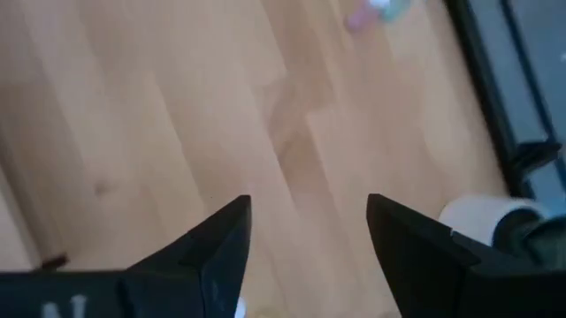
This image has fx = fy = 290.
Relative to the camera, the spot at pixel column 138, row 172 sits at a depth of 29.4cm.
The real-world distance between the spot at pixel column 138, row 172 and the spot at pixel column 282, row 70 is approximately 19.3cm.
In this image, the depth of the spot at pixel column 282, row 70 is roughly 33.2cm.
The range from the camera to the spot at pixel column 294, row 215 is 32.9cm.
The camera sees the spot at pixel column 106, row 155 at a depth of 28.8cm.
